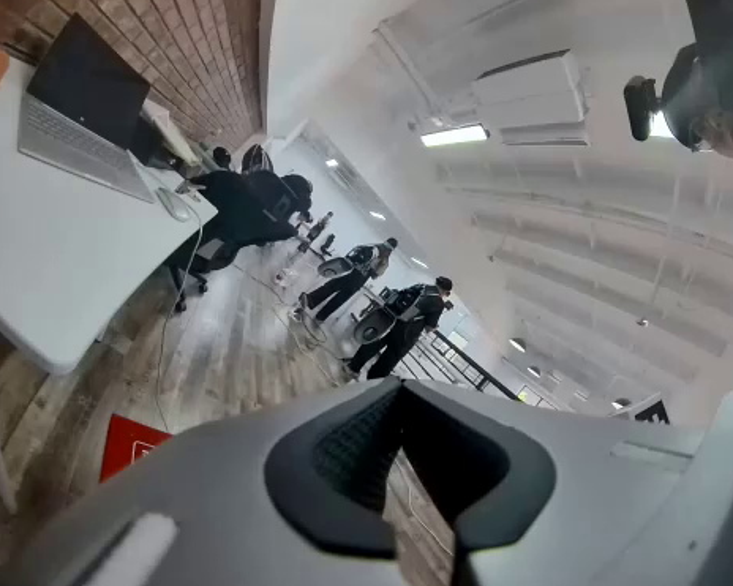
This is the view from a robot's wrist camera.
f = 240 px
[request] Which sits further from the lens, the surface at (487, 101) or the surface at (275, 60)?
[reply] surface at (487, 101)
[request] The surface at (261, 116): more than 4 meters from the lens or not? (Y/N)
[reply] N.
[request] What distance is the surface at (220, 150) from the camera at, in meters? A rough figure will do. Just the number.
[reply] 1.6
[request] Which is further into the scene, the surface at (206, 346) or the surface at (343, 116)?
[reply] surface at (343, 116)
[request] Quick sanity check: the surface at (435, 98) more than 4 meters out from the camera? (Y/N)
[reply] N.
